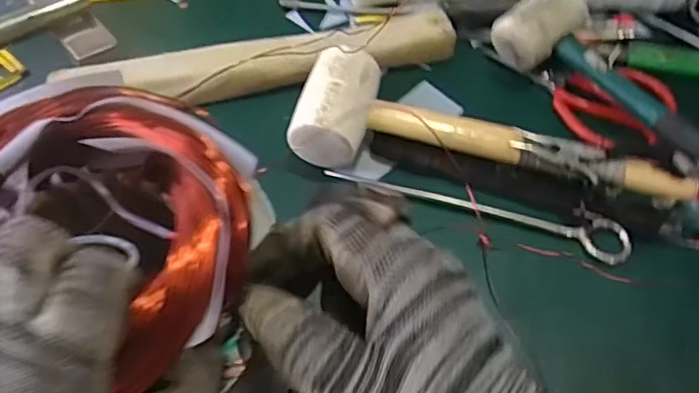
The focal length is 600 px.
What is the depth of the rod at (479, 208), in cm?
43.1
